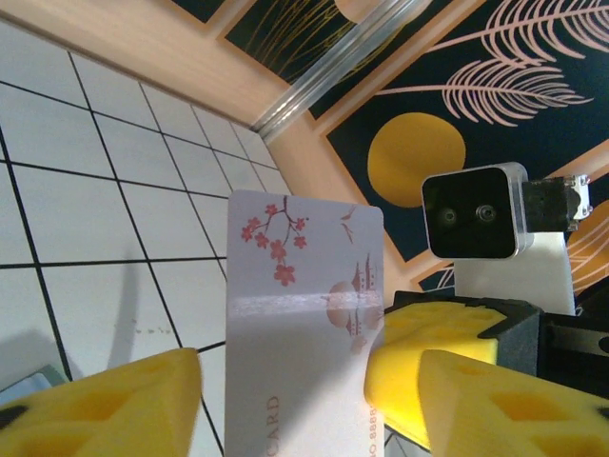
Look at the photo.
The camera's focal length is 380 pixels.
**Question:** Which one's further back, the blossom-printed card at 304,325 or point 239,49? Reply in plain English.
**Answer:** Out of the blossom-printed card at 304,325 and point 239,49, the one further from the camera is point 239,49.

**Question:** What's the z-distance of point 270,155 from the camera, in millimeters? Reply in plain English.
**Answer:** The depth of point 270,155 is 789 mm.

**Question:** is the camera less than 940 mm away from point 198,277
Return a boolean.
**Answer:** true

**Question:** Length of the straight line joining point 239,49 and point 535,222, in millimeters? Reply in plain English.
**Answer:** Point 239,49 and point 535,222 sit about 604 mm from each other.

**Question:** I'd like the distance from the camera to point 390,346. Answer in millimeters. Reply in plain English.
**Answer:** The range from the camera to point 390,346 is 113 mm.

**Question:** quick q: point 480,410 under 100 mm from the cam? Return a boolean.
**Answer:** true

